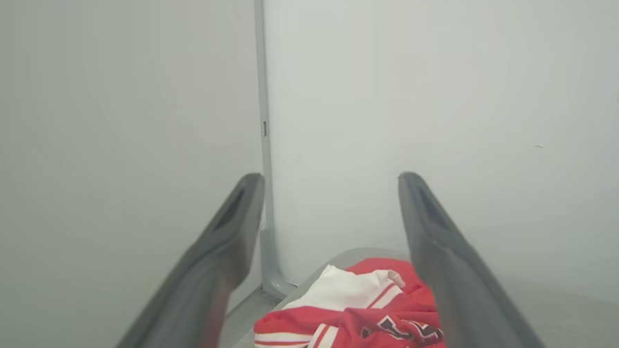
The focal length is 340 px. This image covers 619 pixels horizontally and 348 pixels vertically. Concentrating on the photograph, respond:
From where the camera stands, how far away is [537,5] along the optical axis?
1.670ft

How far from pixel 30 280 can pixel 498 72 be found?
0.808 meters

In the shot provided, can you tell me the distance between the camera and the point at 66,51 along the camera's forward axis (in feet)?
1.619

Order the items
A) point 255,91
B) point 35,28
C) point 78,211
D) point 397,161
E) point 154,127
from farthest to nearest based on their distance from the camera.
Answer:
point 255,91
point 397,161
point 154,127
point 78,211
point 35,28

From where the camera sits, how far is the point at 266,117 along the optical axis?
34.86 inches

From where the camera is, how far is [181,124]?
2.231 ft

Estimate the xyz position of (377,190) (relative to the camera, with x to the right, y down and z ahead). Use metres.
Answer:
(0.154, 0.037, 0.766)

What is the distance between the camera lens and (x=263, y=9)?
816 mm

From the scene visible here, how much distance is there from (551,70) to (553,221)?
0.269m

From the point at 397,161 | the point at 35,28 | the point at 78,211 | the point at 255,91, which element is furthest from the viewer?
the point at 255,91

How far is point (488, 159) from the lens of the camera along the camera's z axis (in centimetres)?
61.3

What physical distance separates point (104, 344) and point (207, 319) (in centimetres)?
69.9

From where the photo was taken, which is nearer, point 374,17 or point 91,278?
point 91,278

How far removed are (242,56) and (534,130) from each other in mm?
623

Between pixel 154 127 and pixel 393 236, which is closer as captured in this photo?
pixel 154 127

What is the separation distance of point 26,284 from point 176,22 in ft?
1.570

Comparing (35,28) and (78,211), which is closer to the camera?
(35,28)

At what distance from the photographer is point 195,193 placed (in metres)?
0.735

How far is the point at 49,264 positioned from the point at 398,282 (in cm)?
50.7

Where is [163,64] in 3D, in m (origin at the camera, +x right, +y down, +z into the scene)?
(-0.263, -0.198, 0.626)

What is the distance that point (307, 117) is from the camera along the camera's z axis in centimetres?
82.4

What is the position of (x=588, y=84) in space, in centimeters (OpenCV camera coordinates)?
(45.2, -14.5, 49.6)

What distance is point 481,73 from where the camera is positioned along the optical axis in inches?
22.97
